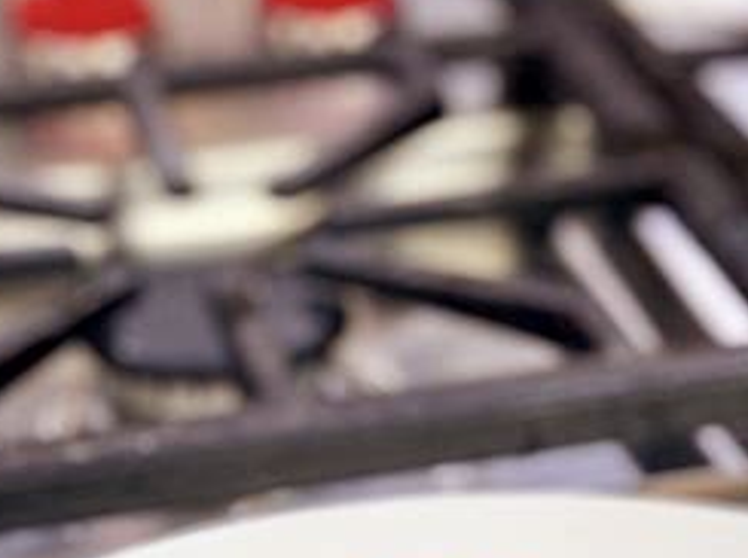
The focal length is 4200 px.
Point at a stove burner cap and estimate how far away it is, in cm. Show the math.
Position in the image: (209, 318)
Edge pixels: (96, 339), (340, 309)
Size in pixels = √((340 - 96)² + (339 - 309)²) = 246 px
Real size ≈ 6.6 cm
Distance = focal length · real size / size in pixels = 4200 · 6.6 / 246 = 112.7 cm
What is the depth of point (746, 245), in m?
1.151
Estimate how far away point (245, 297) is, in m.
1.127
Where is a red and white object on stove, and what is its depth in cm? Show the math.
Position in the image: (83, 19)
Edge pixels: (16, 35), (148, 1)
Size in pixels = √((148 - 16)² + (35 - 1)²) = 136 px
Real size ≈ 4.4 cm
Distance = focal length · real size / size in pixels = 4200 · 4.4 / 136 = 135.9 cm
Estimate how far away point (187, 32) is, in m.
1.407
